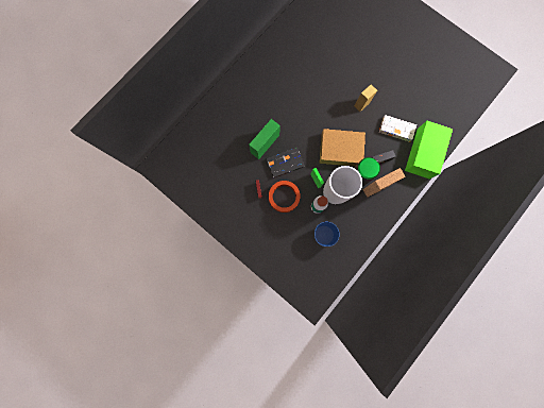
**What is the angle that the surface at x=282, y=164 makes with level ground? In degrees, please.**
0°

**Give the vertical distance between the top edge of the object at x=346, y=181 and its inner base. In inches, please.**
5.9 inches

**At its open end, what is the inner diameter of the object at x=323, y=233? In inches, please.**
2.9 inches

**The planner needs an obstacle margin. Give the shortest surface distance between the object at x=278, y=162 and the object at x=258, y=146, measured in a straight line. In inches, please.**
0.8 inches

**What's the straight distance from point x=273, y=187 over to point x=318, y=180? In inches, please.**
5.7 inches

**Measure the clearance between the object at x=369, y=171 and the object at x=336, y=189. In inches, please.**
0.5 inches

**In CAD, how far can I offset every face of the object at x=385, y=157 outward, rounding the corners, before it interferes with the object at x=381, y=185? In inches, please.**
2.0 inches

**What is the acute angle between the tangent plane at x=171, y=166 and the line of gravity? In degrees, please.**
90°

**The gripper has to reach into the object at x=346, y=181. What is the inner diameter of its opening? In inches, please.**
3.3 inches

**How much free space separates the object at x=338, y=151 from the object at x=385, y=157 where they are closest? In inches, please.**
1.0 inches

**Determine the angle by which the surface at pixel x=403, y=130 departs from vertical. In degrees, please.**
89°

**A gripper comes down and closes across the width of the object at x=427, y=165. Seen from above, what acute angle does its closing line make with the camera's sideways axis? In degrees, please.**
21°

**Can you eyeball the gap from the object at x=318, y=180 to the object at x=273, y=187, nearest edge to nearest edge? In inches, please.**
2.5 inches

